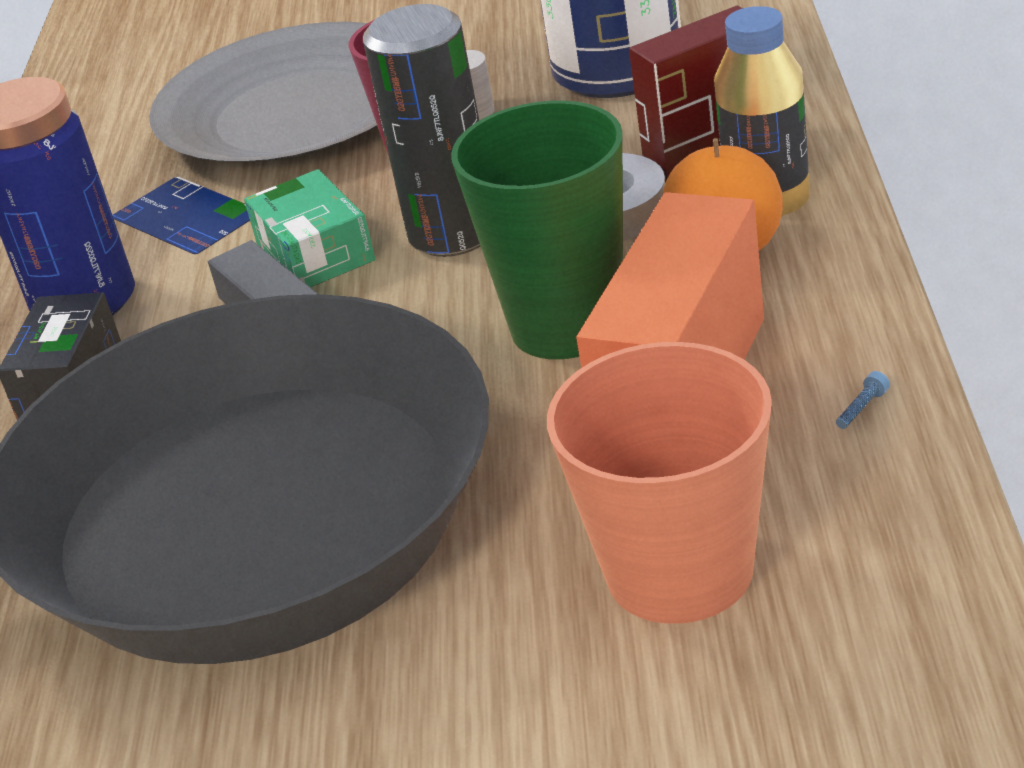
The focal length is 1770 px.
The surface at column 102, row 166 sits 1.15 m from the camera.
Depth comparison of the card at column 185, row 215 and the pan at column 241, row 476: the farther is the card.
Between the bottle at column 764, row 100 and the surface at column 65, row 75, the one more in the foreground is the bottle at column 764, row 100.
